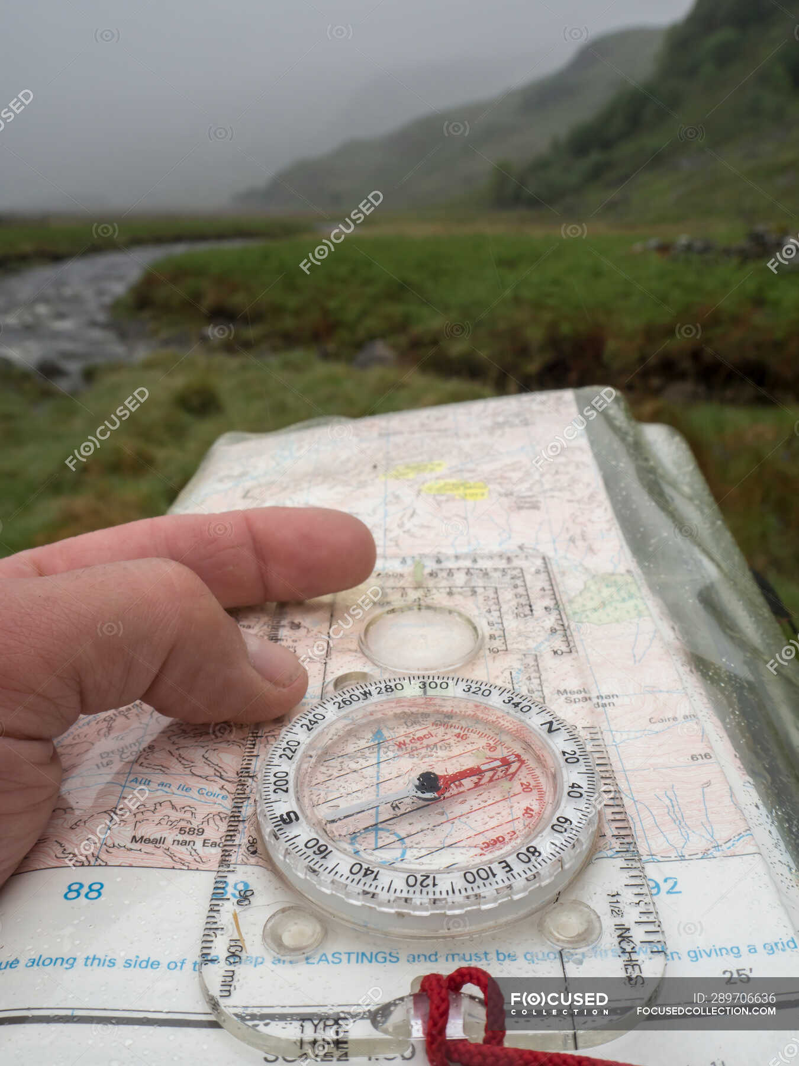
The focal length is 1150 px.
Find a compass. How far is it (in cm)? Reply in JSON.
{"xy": [427, 805], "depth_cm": 16.8}
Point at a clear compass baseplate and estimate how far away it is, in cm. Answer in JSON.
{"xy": [420, 854], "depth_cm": 15.9}
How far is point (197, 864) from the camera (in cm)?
16.4
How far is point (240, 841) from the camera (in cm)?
16.7
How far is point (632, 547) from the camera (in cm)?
24.2
